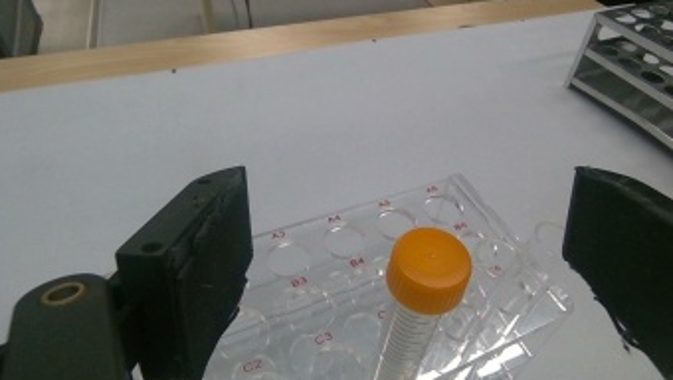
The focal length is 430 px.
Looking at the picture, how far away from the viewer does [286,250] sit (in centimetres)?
17.2

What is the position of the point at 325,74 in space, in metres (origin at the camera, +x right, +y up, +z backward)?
(-0.009, 0.107, -0.396)

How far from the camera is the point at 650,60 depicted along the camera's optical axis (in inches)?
13.59

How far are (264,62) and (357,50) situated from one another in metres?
0.094

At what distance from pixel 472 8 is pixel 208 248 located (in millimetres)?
584

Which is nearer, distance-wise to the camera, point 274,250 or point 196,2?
point 274,250

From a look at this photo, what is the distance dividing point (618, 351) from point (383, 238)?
149mm

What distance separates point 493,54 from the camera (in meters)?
0.437

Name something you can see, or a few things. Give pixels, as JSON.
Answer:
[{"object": "clear rack", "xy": [329, 276]}]

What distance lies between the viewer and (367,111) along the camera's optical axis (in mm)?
358

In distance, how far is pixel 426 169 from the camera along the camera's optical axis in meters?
0.311

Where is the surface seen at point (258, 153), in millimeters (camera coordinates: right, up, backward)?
(-56, 27, -318)

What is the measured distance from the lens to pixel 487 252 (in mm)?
173

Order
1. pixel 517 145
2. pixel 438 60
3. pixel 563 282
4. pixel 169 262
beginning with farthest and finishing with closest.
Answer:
pixel 438 60 > pixel 517 145 > pixel 563 282 > pixel 169 262

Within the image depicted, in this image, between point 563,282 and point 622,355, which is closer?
point 622,355

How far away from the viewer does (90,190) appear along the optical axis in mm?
286

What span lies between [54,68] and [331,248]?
15.34 inches

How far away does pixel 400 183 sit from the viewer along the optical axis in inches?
11.81
